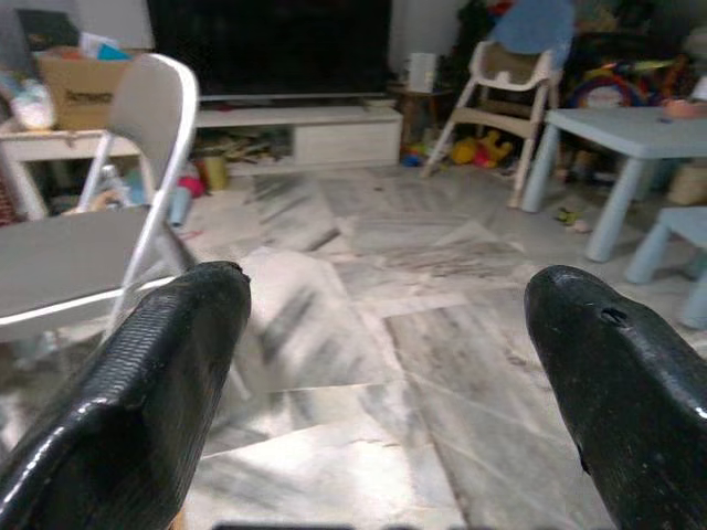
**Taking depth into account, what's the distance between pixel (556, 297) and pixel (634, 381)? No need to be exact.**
24 mm

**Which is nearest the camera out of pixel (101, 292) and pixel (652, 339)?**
pixel (652, 339)

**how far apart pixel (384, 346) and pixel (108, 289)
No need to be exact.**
716 mm

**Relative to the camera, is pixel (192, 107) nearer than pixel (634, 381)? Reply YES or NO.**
NO

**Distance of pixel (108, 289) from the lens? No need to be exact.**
770 mm

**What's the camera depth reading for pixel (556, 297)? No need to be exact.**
87 mm

